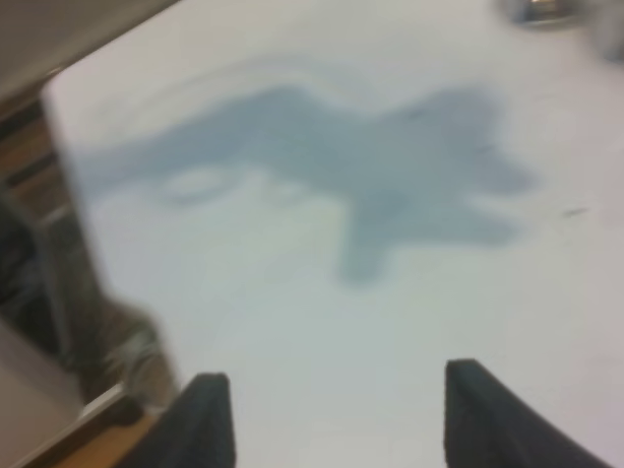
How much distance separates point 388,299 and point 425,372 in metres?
0.05

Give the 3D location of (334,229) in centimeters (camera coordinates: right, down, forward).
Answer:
(1.6, -0.3, 42.2)

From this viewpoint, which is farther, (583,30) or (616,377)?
(583,30)

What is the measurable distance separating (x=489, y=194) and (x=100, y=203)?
322 millimetres

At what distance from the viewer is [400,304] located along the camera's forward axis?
0.37 metres

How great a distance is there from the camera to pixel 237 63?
0.60 metres

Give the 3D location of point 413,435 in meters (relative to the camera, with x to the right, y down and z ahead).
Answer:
(0.051, 0.102, 0.315)

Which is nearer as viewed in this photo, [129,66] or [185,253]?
[185,253]

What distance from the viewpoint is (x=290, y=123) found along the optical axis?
51.7cm

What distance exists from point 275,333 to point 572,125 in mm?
238

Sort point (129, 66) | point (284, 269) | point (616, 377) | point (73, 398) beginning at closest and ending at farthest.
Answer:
1. point (616, 377)
2. point (284, 269)
3. point (129, 66)
4. point (73, 398)

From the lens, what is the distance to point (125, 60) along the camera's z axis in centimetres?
68.5

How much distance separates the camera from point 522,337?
0.33m

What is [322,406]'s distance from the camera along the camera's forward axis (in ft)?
1.12

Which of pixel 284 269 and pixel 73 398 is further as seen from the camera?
pixel 73 398

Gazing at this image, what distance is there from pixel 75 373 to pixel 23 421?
215mm

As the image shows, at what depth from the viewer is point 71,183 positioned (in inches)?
22.20

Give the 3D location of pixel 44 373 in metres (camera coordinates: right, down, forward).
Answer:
(-0.605, 0.315, 1.411)

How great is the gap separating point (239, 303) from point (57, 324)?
1.41 m

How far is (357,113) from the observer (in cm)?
49.5

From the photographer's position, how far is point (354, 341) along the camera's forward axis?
361 millimetres

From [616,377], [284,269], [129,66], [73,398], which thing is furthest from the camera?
[73,398]

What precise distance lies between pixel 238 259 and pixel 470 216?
0.526ft
